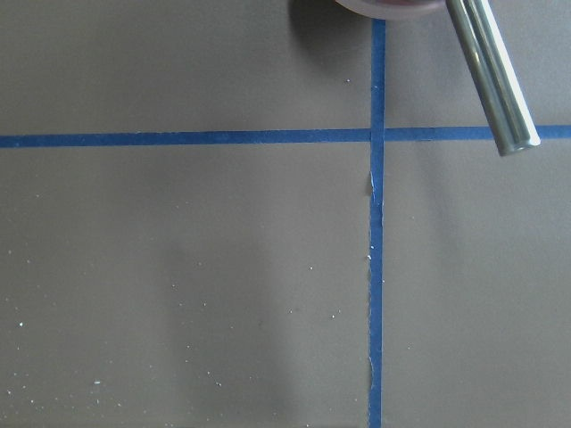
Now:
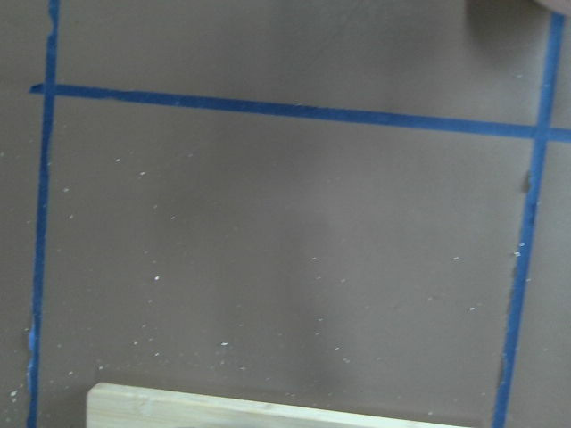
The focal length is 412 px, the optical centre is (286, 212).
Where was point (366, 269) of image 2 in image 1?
[226, 290]
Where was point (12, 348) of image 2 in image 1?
out of view
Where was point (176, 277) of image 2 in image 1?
[39, 320]
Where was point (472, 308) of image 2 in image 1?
[333, 316]
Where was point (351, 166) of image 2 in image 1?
[198, 188]
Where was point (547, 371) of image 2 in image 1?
[416, 370]
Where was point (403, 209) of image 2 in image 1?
[254, 226]
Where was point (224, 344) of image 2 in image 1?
[97, 383]
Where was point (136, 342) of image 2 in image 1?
[9, 392]
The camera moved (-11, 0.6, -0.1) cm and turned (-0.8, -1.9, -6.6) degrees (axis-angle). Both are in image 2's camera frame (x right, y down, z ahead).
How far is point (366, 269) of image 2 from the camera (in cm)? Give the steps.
Match in image 1: (226, 290)
Lens distortion: small
Corrected for the turn = (226, 290) rotated by (0.8, 1.9, 6.6) degrees = (232, 277)
Shift in x = 232 − 366 = -134 px
Pixels from centre = 232 − 286 = -54 px
Depth = (focal length × move right − pixels from centre × move ahead) / shift = (412 × (-11) − (-54) × (-0.1)) / (-134) = (-4532 − 5.4) / (-134) = -4537.4 / (-134) = 33.9 cm
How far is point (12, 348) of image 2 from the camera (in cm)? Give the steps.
Match in image 1: out of view, so can't triangulate
Estimated depth ≈ 37.6 cm
